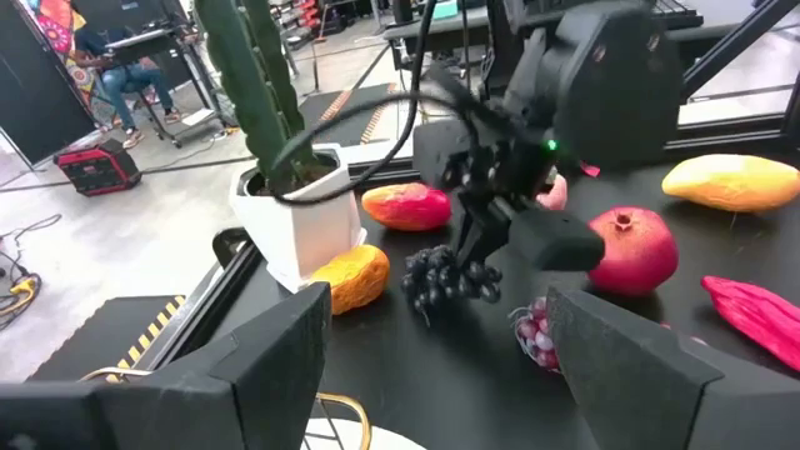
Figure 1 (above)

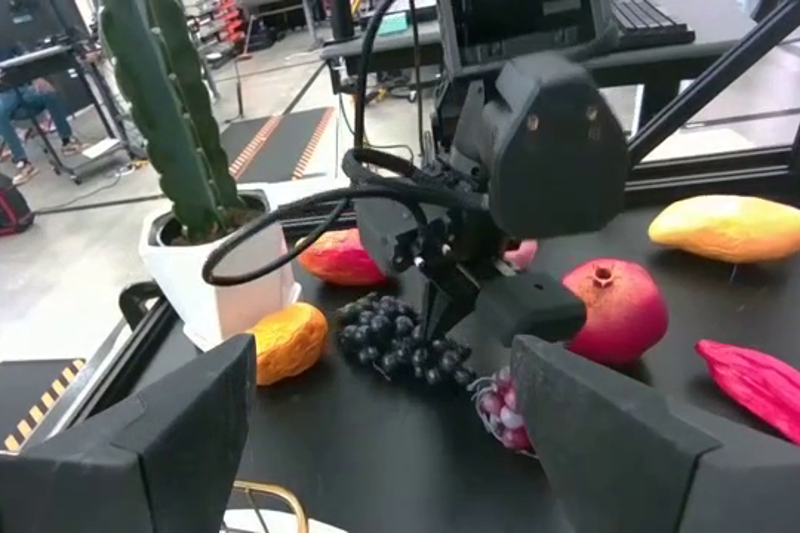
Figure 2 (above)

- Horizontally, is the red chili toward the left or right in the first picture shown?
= right
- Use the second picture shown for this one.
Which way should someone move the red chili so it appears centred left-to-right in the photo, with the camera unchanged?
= left
